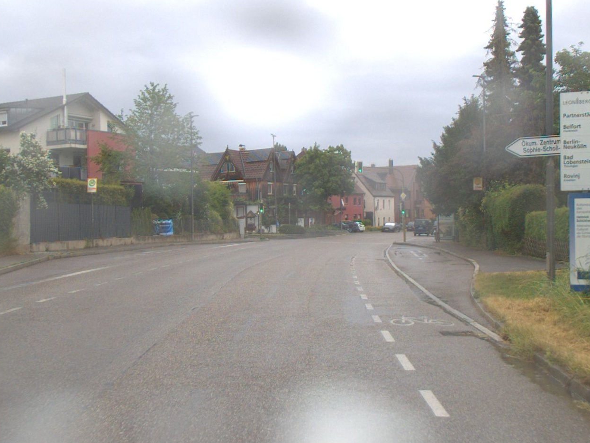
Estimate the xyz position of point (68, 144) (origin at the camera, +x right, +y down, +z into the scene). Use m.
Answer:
(-17.24, -5.58, 58.46)

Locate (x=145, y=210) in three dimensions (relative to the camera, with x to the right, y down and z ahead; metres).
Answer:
(-9.20, -0.61, 47.19)

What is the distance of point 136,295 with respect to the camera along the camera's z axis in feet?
53.7

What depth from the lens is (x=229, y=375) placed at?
7.88m

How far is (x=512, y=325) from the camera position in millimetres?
10009

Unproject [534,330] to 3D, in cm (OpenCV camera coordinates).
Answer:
(294, 127, 935)

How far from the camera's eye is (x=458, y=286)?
731 inches

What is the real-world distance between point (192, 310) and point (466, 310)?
492 centimetres

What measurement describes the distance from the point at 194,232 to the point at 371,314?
40.4 meters

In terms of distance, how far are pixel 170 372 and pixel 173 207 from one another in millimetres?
45082

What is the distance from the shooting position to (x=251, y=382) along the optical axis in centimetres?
776

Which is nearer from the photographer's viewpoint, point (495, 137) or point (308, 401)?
point (308, 401)

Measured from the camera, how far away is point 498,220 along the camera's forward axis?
108 ft

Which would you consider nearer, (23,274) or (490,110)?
(23,274)

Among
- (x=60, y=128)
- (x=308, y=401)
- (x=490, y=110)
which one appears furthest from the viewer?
(x=60, y=128)

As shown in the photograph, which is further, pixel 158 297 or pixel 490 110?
pixel 490 110

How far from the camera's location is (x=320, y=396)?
693cm

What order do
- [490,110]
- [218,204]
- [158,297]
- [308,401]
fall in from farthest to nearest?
[218,204]
[490,110]
[158,297]
[308,401]

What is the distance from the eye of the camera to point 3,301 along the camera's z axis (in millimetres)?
14810

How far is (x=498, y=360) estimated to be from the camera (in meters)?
8.87

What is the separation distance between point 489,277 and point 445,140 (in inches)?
1263

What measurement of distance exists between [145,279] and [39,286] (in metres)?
3.33

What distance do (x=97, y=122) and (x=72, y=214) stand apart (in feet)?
100.0
